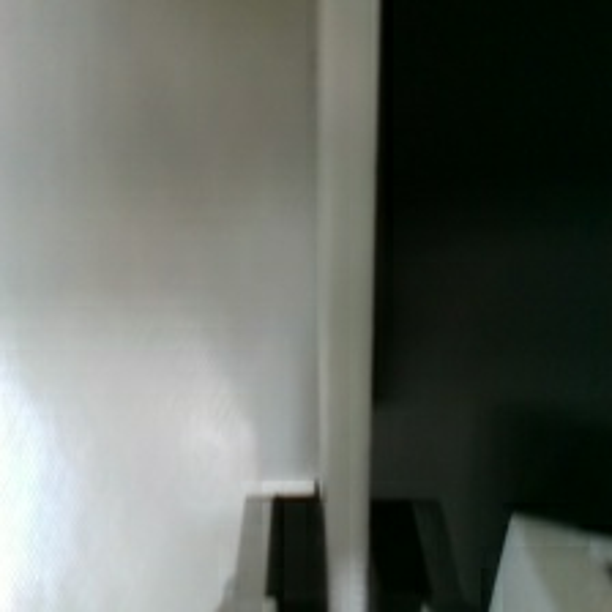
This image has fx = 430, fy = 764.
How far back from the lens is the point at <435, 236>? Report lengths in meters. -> 0.10 meters
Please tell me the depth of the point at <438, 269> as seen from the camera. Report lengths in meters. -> 0.11 meters
